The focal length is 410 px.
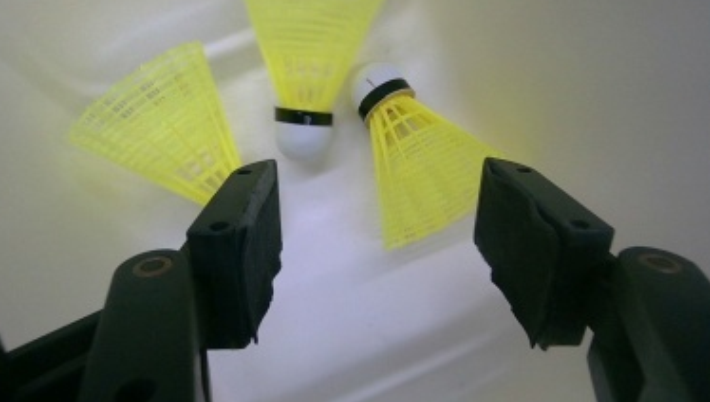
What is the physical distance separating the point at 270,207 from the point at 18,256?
171 millimetres

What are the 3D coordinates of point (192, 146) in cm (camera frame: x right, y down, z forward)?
(-6.8, -2.3, 17.1)

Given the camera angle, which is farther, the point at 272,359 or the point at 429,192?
the point at 272,359

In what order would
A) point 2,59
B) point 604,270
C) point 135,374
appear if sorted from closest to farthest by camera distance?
point 135,374 < point 604,270 < point 2,59

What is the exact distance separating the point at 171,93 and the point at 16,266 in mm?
119

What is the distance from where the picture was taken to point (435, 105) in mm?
213

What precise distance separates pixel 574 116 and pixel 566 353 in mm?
125

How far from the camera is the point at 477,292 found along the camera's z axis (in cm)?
20.6

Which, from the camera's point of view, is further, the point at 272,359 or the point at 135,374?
the point at 272,359

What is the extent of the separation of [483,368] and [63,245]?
213 millimetres

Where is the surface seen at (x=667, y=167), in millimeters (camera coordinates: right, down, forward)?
(169, -18, 222)

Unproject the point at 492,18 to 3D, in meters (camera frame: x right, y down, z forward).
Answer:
(0.073, -0.097, 0.219)

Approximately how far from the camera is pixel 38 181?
0.636 feet

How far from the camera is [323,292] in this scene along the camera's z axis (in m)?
0.200

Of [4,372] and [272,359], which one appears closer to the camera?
[4,372]

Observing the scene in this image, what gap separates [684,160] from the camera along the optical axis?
223 millimetres

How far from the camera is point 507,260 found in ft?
0.315

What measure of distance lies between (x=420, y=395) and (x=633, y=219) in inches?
5.75

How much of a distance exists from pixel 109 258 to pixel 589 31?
0.273 meters

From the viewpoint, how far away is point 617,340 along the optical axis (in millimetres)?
69

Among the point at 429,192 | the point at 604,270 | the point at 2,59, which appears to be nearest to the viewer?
the point at 604,270

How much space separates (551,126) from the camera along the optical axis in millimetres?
219

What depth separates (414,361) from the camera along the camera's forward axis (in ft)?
0.663
